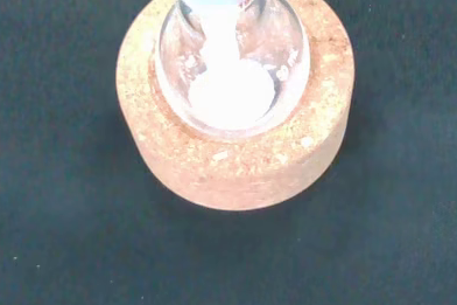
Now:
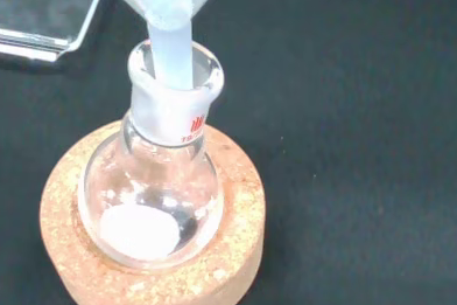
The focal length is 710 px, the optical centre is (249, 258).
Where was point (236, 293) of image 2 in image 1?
[322, 163]
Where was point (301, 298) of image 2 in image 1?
[389, 169]
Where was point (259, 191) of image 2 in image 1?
[347, 50]
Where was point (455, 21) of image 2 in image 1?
out of view
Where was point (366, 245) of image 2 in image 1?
out of view
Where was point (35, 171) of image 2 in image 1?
[105, 37]
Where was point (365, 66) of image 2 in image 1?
out of view
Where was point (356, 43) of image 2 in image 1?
out of view
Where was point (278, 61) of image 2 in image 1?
out of view
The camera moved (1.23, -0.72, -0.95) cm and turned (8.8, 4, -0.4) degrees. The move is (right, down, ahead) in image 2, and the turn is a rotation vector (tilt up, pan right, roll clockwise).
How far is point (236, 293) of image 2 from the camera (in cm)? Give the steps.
Same point in image 1: (322, 163)
Lens distortion: small
With the camera's turn undone = (322, 163) rotated by (-8.8, -4, 0.4) degrees = (272, 273)
Shift in x = 272 - 236 = 36 px
Pixels from centre = 272 - 249 = 23 px
Depth = (focal length × move right - pixels from centre × move ahead) / shift = (710 × 1.23 - 23 × (-0.95)) / 36 = (873.3 - (-21.85)) / 36 = 895.15 / 36 = 24.9 cm
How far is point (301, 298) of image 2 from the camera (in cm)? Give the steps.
Same point in image 1: (389, 169)
Lens distortion: small
With the camera's turn undone = (389, 169) rotated by (-8.8, -4, 0.4) degrees = (337, 280)
Shift in x = 337 - 301 = 36 px
Pixels from centre = 337 - 249 = 88 px
Depth = (focal length × move right - pixels from centre × move ahead) / shift = (710 × 1.23 - 88 × (-0.95)) / 36 = (873.3 - (-83.6)) / 36 = 956.9 / 36 = 26.6 cm
